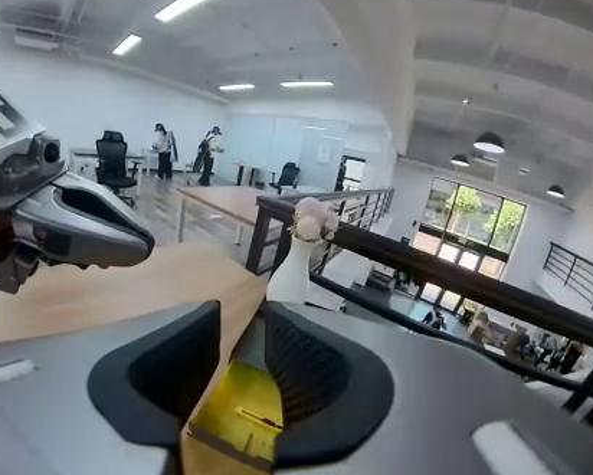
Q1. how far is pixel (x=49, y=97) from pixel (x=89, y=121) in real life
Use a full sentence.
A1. In the real scene, pixel (x=89, y=121) and pixel (x=49, y=97) are separated by 1.09 m, point to point.

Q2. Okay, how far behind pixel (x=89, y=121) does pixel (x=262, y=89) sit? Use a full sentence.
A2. The offset in depth of pixel (x=262, y=89) relative to pixel (x=89, y=121) is 2.10 m.

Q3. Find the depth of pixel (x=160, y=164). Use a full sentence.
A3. In this image, the depth of pixel (x=160, y=164) is roughly 4.22 m.

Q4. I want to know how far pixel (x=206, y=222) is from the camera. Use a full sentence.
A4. In camera coordinates, pixel (x=206, y=222) has a depth of 3.18 m.

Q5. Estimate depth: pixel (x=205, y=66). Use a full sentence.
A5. The distance from the camera to pixel (x=205, y=66) comes out to 4.54 m.

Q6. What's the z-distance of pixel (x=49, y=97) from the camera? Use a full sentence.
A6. Seen from the camera, pixel (x=49, y=97) lies at a depth of 2.00 m.

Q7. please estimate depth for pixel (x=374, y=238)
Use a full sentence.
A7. The camera is separated from pixel (x=374, y=238) by 0.76 m.

